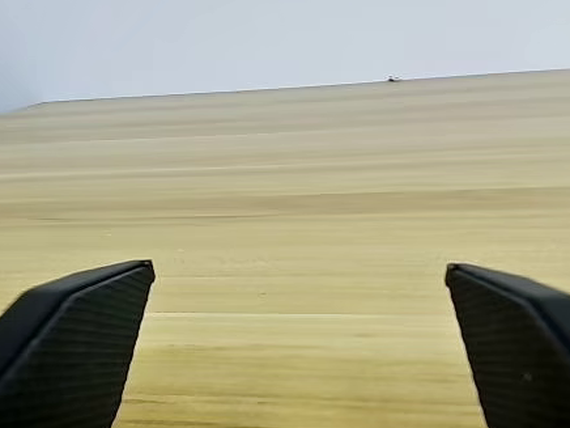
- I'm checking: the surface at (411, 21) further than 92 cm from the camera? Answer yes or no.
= no
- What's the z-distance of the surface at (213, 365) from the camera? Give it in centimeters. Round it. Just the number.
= 15
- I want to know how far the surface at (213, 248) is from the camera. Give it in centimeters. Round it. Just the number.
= 23
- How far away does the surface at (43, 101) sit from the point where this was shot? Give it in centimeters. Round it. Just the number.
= 67
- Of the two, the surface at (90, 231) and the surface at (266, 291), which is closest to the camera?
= surface at (266, 291)
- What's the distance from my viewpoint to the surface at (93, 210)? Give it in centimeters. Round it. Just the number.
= 29
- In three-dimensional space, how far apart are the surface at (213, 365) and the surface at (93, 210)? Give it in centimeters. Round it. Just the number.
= 19
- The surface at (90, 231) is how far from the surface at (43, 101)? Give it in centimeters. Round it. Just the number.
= 53
